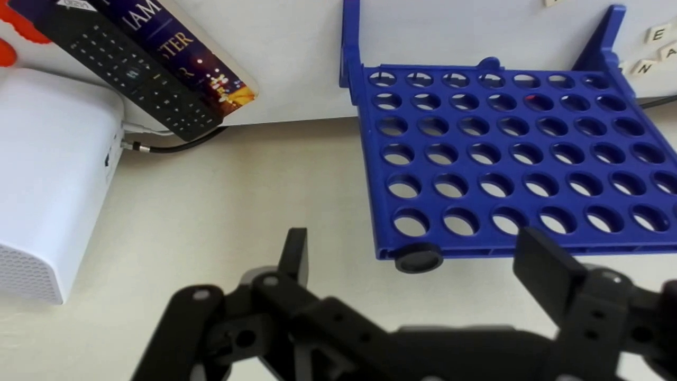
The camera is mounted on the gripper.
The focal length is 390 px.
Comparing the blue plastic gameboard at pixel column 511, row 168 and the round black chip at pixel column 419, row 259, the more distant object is the blue plastic gameboard.
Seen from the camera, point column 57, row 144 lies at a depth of 367 mm.
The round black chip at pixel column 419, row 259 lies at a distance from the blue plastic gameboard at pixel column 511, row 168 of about 109 mm.
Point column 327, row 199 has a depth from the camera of 457 mm.
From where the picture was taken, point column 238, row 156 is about 496 mm away.
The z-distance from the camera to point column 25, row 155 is 350 mm.
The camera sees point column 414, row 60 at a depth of 419 mm.
